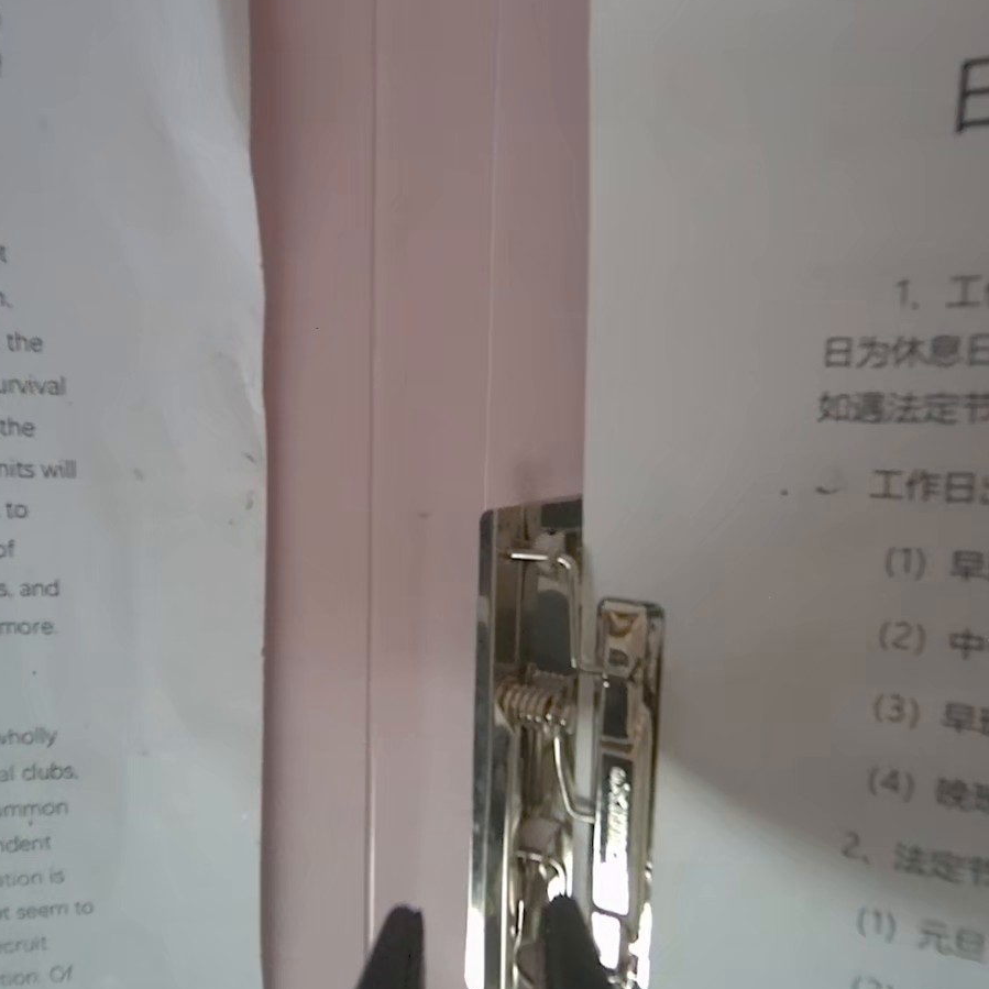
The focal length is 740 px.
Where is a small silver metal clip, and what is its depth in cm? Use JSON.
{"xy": [568, 663], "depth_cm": 12.4}
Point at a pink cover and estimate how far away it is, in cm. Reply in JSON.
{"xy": [415, 45], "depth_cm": 12.5}
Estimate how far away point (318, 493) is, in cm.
14.3
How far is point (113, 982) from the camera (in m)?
0.149
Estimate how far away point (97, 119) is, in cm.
12.8
